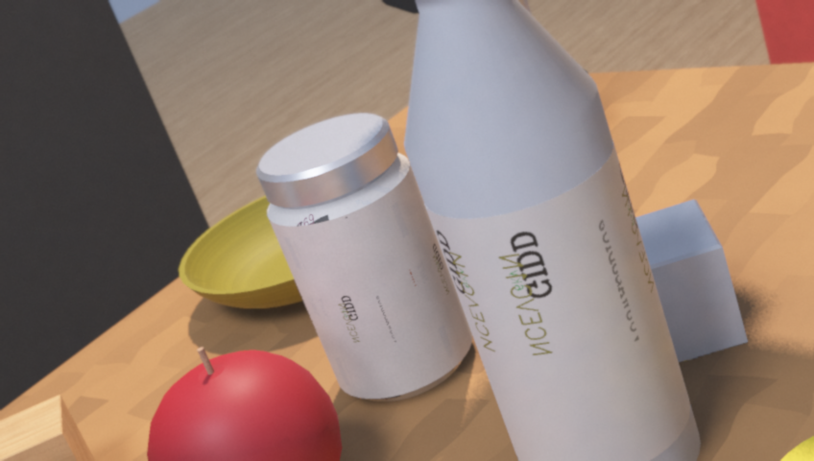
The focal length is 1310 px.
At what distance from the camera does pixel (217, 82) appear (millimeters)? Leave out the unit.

4359

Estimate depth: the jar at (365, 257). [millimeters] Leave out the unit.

503

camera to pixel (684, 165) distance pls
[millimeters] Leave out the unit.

642

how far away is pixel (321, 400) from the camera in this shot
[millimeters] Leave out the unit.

470

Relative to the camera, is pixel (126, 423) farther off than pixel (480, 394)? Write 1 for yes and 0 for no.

1

